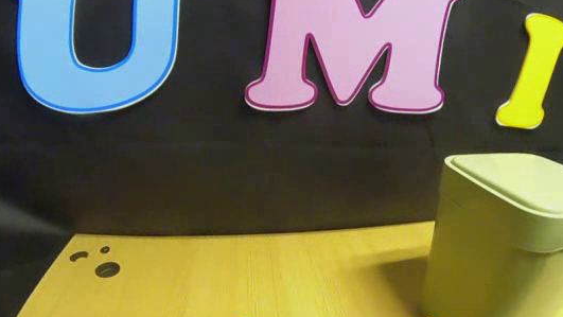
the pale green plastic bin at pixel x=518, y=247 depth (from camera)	26.2 centimetres.
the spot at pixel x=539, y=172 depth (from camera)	33.9 centimetres.
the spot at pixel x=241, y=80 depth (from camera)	48.3 centimetres.
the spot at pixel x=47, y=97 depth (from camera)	42.6 centimetres.
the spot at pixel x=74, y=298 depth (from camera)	46.3 centimetres.
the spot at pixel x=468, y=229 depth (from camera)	34.4 centimetres.
